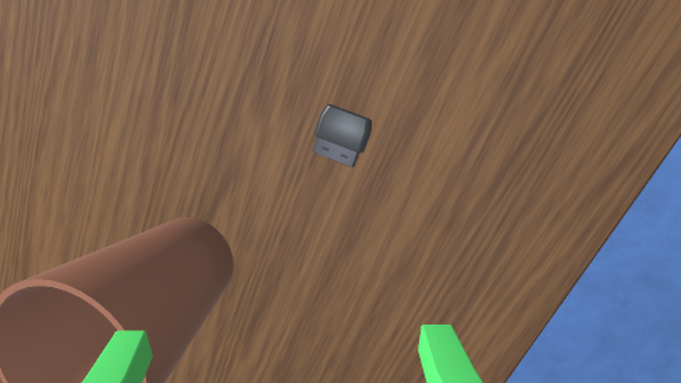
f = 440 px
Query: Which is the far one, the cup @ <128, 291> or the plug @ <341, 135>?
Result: The plug
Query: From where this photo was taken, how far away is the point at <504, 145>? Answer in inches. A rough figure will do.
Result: 9 in
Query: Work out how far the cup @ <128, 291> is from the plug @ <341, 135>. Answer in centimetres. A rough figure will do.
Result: 12 cm
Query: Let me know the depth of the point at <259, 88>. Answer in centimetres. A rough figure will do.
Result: 24 cm
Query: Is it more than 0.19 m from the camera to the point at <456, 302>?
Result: Yes
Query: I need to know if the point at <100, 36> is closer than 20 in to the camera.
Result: Yes
